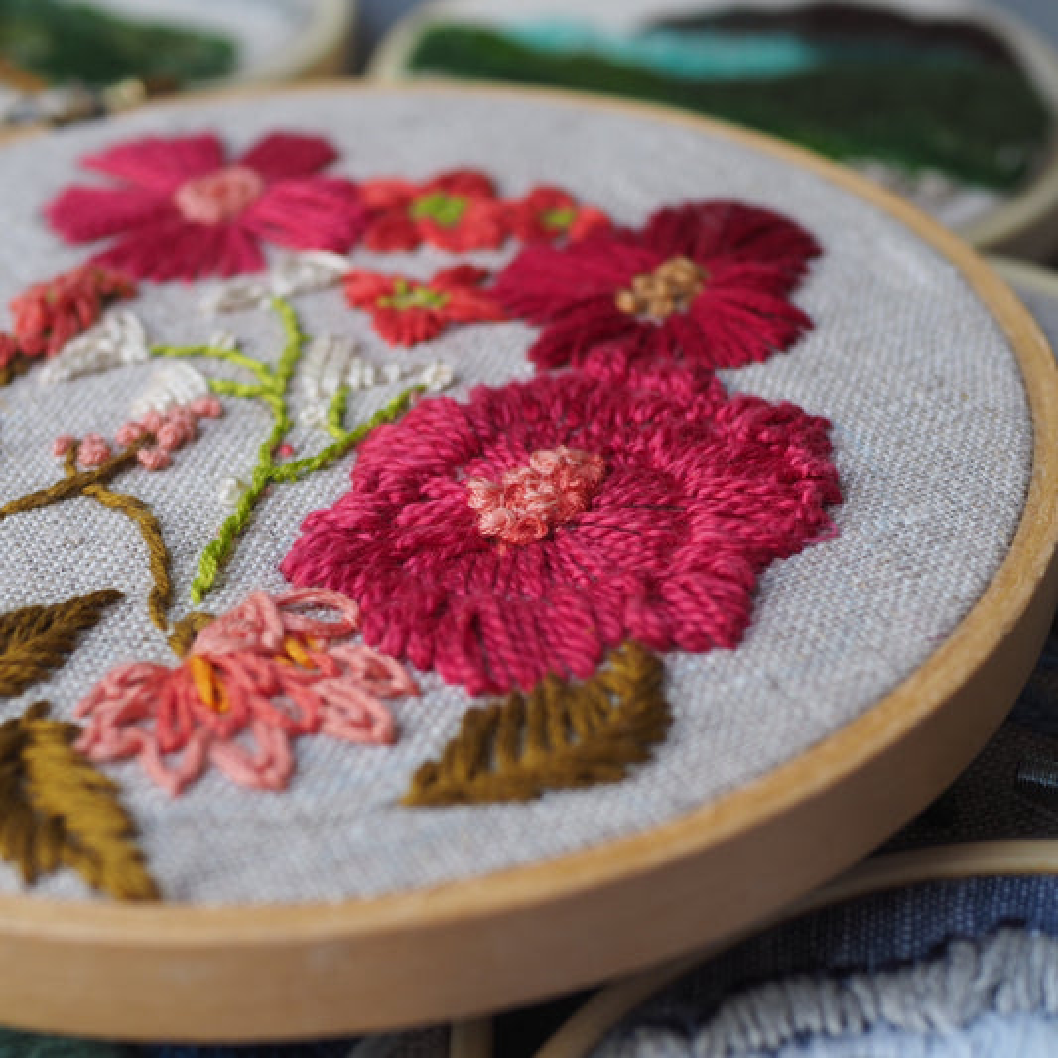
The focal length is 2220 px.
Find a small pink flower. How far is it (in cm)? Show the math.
Position in the image: (249, 693)
Edges: (78, 745), (396, 661)
Size in the image = sqrt((396 - 78)^2 + (745 - 661)^2) = 329 px
Physical size ≈ 2.7 cm
Distance from the camera = focal length * physical size / size in the image = 2220 * 2.7 / 329 = 18.2 cm
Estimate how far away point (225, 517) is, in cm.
20.2
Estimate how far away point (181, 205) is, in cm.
25.1
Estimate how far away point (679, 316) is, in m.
0.23
